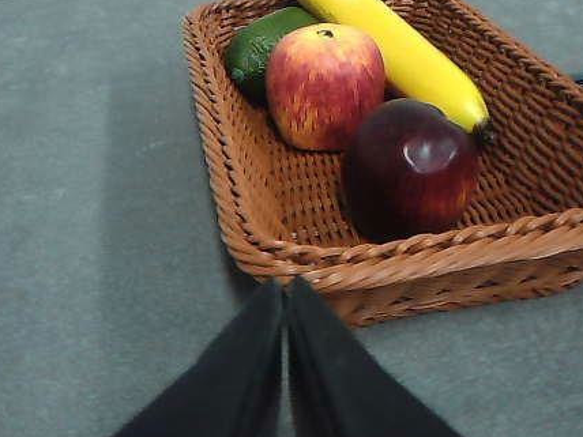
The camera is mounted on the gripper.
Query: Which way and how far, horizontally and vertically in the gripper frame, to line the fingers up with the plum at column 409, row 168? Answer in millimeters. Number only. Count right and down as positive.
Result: 52, 31
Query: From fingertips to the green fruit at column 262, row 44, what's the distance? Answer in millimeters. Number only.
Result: 284
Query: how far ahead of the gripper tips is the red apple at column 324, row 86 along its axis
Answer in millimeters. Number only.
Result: 216
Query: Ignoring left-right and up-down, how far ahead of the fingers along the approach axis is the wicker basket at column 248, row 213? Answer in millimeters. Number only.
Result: 110
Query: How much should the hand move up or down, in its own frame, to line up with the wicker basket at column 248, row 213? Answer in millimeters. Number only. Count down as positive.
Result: 37
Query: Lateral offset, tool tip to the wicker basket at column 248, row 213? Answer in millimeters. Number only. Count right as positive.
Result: -15
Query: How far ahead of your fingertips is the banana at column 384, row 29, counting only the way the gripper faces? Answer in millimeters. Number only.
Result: 288
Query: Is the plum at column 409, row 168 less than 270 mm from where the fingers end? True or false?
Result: true
